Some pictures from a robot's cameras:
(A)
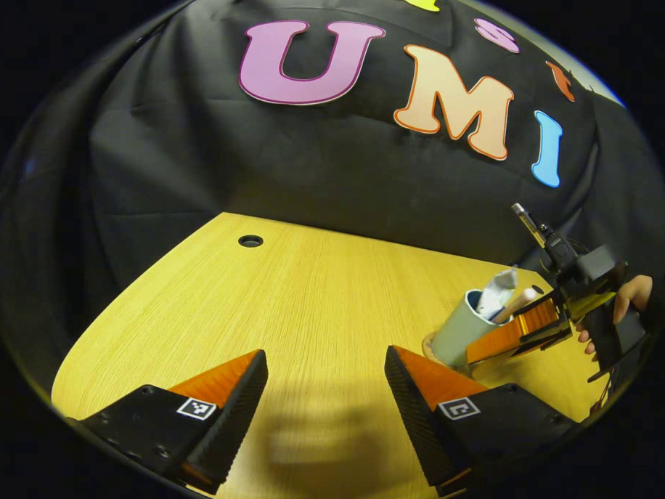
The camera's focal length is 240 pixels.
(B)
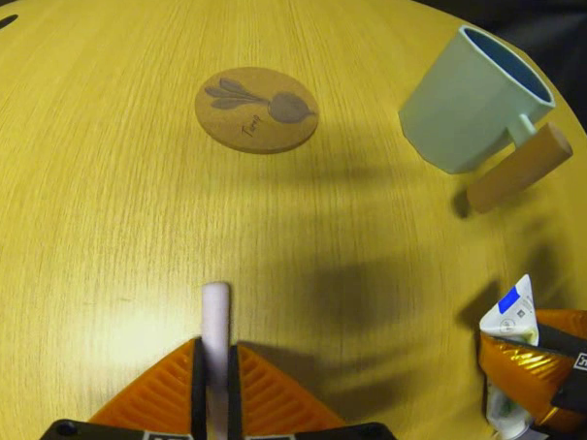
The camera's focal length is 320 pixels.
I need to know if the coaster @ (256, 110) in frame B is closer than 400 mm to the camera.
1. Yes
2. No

1

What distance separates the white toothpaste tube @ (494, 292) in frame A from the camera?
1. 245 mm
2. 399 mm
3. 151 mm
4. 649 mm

1

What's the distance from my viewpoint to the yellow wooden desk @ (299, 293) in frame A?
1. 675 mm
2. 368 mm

2

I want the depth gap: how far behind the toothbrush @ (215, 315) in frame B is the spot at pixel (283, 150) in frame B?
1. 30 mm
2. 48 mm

2

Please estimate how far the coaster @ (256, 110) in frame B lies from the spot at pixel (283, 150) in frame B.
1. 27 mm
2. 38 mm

2

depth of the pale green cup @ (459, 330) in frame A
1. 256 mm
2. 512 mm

1

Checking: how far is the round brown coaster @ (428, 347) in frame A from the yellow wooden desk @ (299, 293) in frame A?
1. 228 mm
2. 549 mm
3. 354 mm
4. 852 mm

1

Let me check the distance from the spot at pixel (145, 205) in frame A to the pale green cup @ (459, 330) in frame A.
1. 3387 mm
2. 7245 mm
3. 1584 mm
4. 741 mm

4

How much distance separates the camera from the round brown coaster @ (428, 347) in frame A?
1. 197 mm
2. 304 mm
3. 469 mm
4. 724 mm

2

